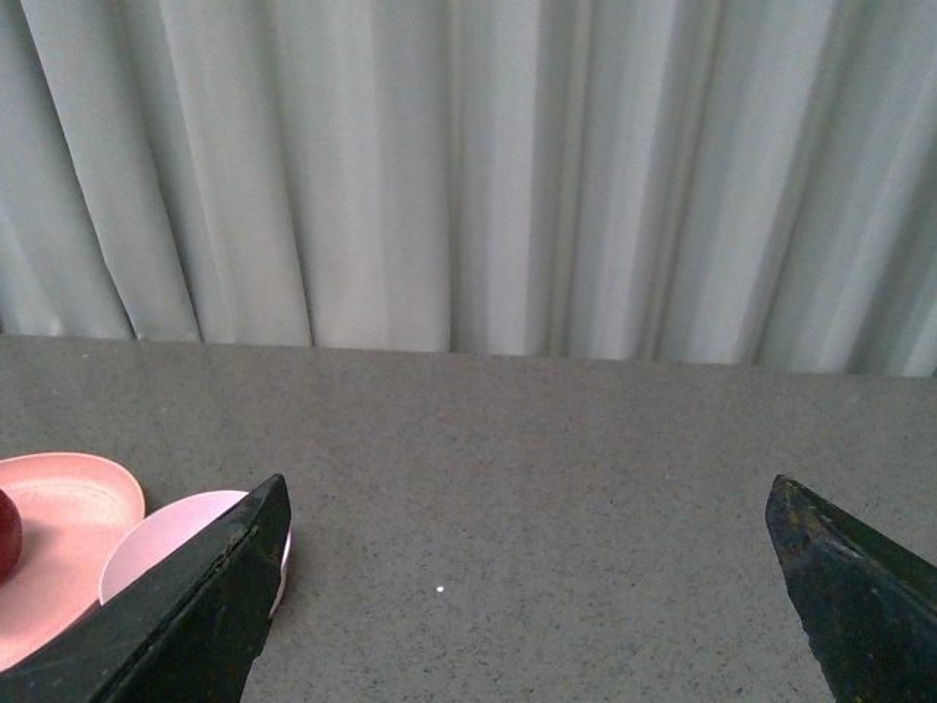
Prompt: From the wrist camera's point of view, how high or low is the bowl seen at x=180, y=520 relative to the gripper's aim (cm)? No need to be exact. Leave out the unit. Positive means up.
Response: -25

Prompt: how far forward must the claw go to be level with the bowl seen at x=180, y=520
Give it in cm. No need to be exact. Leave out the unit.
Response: 24

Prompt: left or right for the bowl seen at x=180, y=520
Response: left

